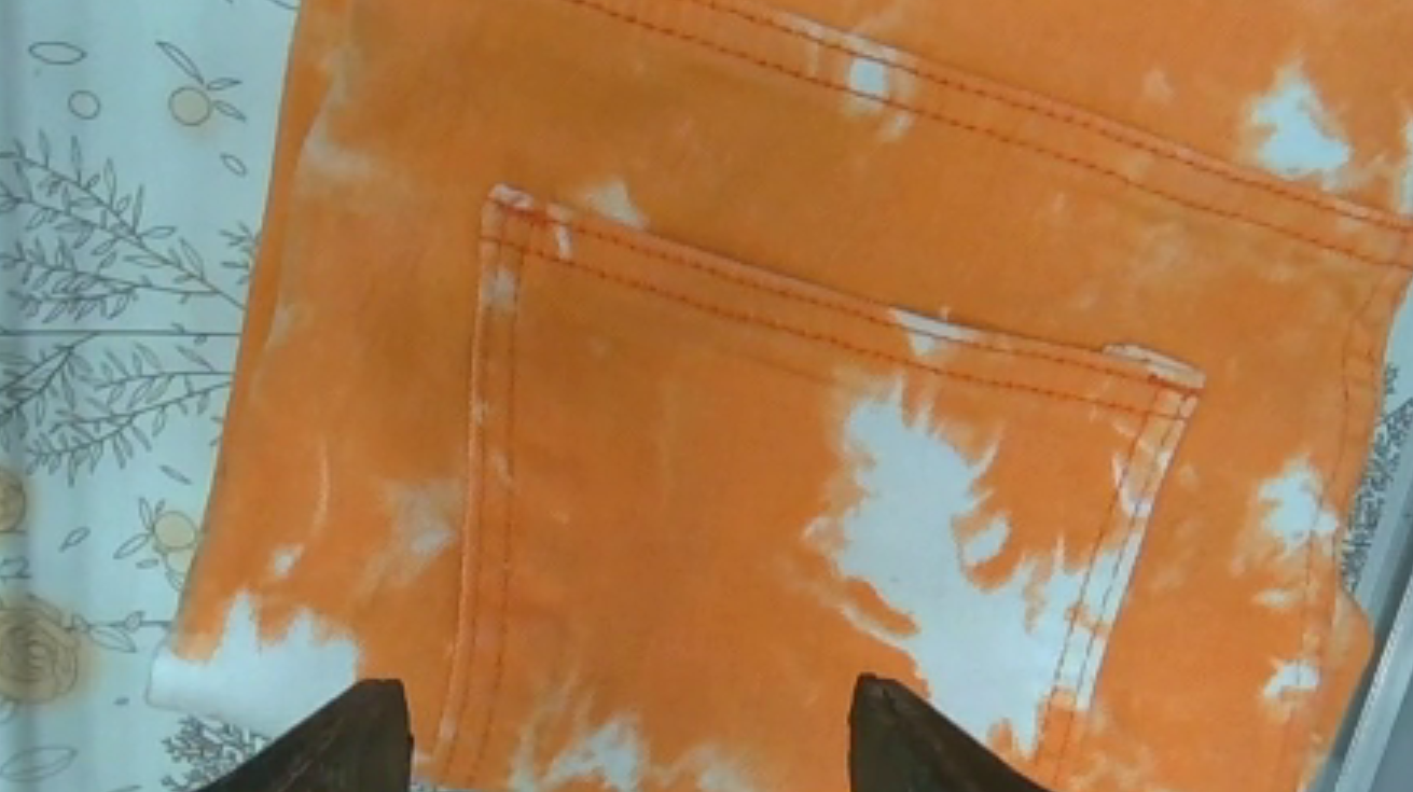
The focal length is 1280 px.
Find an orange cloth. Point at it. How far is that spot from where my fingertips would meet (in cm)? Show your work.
Where the fingertips would meet: pixel (626, 707), depth ≈ 14.9 cm
Orange cloth: pixel (900, 240), depth ≈ 24.6 cm
Ahead = object depth − fingertip depth = 24.6 − 14.9 = 9.7 cm
Right of the fingertips ≈ 5.2 cm
Down from the fingertips ≈ -7.8 cm
Straight-line distance = √(ahead² + right² + down²) = √(9.7² + 5.2² + (-7.8)²) = 13.5 cm
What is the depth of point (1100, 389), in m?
0.254
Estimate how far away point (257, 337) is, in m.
0.251
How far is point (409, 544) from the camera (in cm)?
22.4
